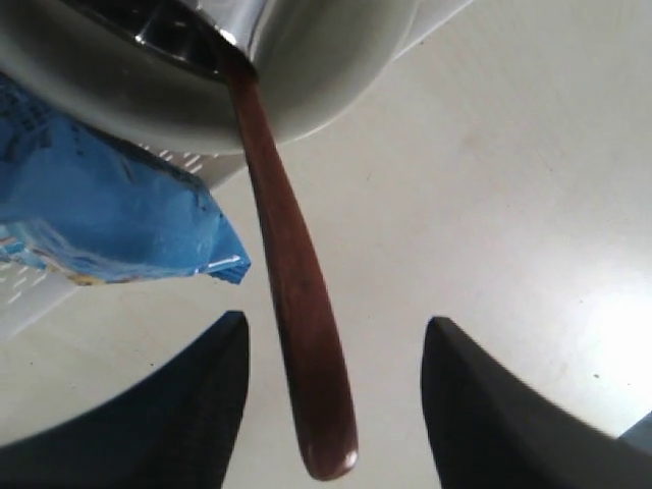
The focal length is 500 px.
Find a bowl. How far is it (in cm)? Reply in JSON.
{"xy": [305, 92], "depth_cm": 13.9}
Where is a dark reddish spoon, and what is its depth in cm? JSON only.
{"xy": [294, 306], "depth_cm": 11.5}
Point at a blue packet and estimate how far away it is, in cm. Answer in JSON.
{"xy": [102, 214], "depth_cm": 11.0}
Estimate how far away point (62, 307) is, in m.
0.255
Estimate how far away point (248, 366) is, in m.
0.121
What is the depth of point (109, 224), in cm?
11.2
